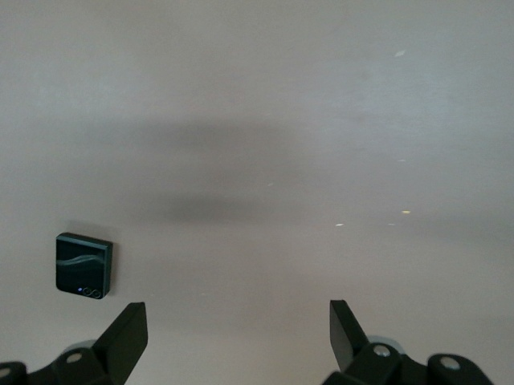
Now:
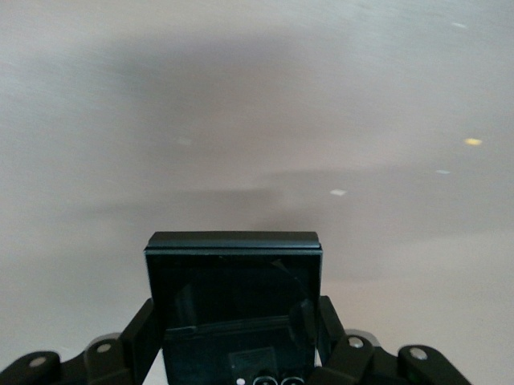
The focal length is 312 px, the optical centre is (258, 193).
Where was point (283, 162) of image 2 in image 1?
[320, 203]
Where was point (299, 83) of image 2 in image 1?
[335, 169]
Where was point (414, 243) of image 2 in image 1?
[378, 260]
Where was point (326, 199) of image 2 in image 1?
[337, 226]
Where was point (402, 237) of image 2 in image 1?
[372, 255]
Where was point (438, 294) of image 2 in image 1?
[388, 295]
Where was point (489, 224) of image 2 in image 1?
[416, 256]
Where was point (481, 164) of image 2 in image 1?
[413, 223]
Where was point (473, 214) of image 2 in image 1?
[409, 249]
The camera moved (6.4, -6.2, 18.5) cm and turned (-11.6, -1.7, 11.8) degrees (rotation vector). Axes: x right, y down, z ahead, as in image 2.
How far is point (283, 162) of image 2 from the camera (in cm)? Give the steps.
Same point in image 1: (320, 203)
Lens distortion: small
Corrected for the turn = (320, 203) rotated by (11.6, 1.7, -11.8) degrees = (325, 125)
Shift in x = 325 − 283 = 42 px
Pixels from centre = 325 − 258 = 67 px
Depth = (focal length × move right − pixels from centre × move ahead) / shift = (312 × 6.4 − 67 × 18.5) / 42 = (1996.8 − 1239.5) / 42 = 757.3 / 42 = 18.0 cm
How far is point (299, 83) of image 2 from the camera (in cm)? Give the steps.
Same point in image 1: (335, 169)
Lens distortion: small
Corrected for the turn = (335, 169) rotated by (11.6, 1.7, -11.8) degrees = (335, 86)
Shift in x = 335 − 299 = 36 px
Pixels from centre = 335 − 258 = 77 px
Depth = (focal length × move right − pixels from centre × move ahead) / shift = (312 × 6.4 − 77 × 18.5) / 36 = (1996.8 − 1424.5) / 36 = 572.3 / 36 = 15.9 cm
